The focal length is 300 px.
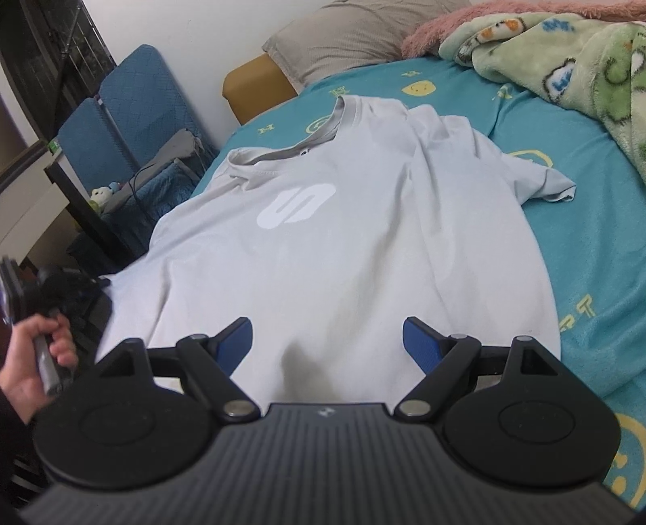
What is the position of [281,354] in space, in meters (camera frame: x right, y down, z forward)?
(-0.030, 0.067, 0.181)

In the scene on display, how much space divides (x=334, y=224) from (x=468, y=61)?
49.6 centimetres

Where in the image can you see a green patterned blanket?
(573,60)

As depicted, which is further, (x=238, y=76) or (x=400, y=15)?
(x=238, y=76)

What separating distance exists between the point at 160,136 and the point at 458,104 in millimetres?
1164

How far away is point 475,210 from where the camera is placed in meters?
0.207

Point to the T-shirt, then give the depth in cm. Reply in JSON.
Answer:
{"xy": [343, 225], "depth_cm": 25.8}

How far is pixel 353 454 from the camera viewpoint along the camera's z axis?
44mm

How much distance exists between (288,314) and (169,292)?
0.185 m

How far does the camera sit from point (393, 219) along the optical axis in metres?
0.239

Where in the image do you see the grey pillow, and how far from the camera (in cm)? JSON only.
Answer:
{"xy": [355, 36], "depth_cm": 70.5}

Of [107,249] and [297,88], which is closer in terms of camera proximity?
[107,249]

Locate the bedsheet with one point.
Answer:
(597, 225)

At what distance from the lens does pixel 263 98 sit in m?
0.894

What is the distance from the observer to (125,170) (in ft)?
3.710

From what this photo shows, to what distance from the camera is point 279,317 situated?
207 mm

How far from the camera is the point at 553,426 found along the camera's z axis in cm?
4.1

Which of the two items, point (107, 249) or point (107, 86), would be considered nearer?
point (107, 249)

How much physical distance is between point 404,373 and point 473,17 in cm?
68.7

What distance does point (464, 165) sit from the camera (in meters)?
0.251

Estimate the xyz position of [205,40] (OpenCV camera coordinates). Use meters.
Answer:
(-0.468, -0.791, 0.872)
